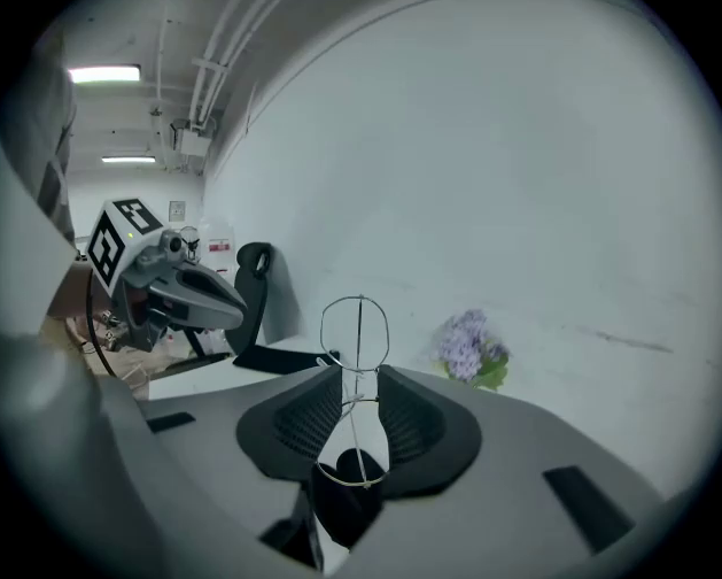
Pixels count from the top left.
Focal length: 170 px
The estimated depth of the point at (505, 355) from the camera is 21.0 cm.
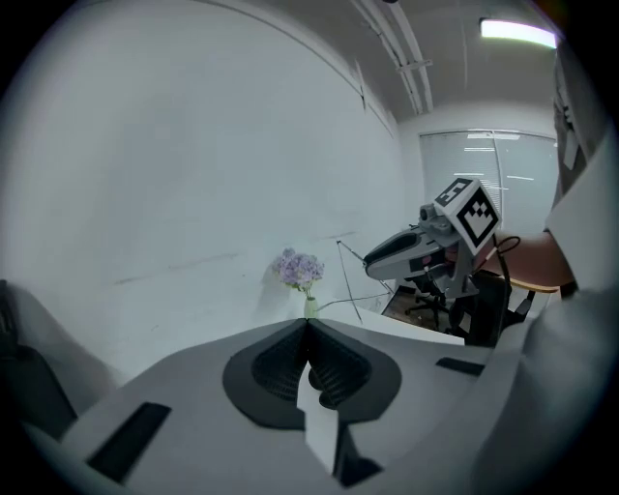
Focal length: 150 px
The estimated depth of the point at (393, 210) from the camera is 132.7 cm.
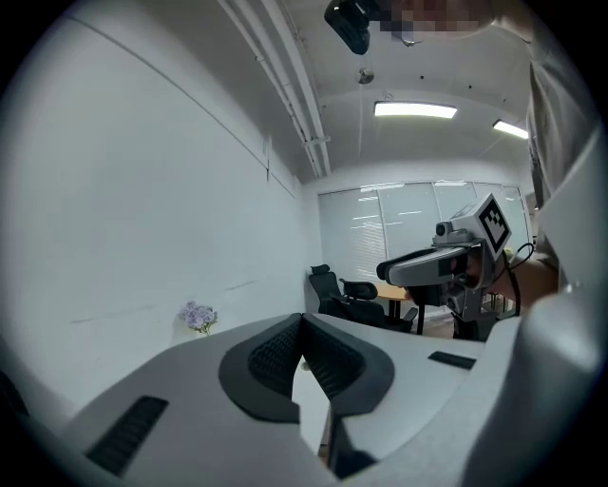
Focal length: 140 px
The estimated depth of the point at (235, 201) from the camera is 87.1 cm.
